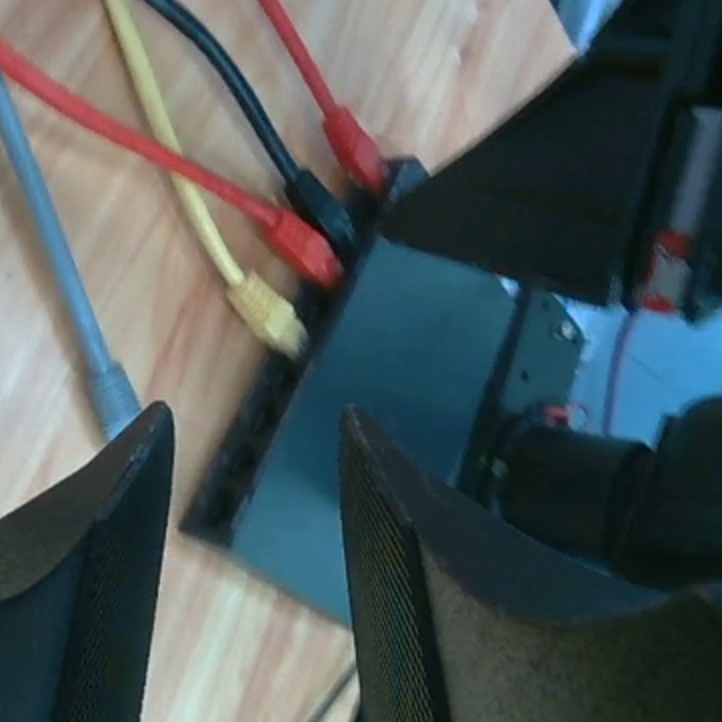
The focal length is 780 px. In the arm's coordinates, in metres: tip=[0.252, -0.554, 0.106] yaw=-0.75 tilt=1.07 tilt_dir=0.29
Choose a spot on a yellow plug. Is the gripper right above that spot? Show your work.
Yellow plug: pixel (261, 307)
Where the gripper would land: (30, 388)
Gap right in the picture ≈ 0.072 m
Gap up in the picture ≈ 0.024 m
Picture right, in the arm's axes = (cos(yaw), sin(yaw)) = (cos(-0.75), sin(-0.75)) = (0.732, -0.682)
Picture up, in the arm's axes = (-sin(yaw), cos(yaw)) = (0.682, 0.732)
Move = gap right × picture right + gap up × picture up = 0.072 × (0.732, -0.682) + 0.024 × (0.682, 0.732) = (0.069, -0.032) m
New position = tip + move = (0.252, -0.554) + (0.069, -0.032) = (0.321, -0.586) m
Length of the move = √(0.069² + (-0.032)²) = 0.076 m
Lined up (within 0.02 m)? 0.076 ≥ 0.02, so no
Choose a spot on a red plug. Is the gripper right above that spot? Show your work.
Red plug: pixel (359, 153)
Where the gripper would land: (30, 388)
Gap right in the picture ≈ 0.117 m
Gap up in the picture ≈ 0.079 m
Picture right, in the arm's axes = (cos(yaw), sin(yaw)) = (cos(-0.75), sin(-0.75)) = (0.732, -0.682)
Picture up, in the arm's axes = (-sin(yaw), cos(yaw)) = (0.682, 0.732)
Move = gap right × picture right + gap up × picture up = 0.117 × (0.732, -0.682) + 0.079 × (0.682, 0.732) = (0.140, -0.022) m
New position = tip + move = (0.252, -0.554) + (0.140, -0.022) = (0.392, -0.576) m
Length of the move = √(0.140² + (-0.022)²) = 0.142 m
Lined up (within 0.02 m)? 0.142 ≥ 0.02, so no
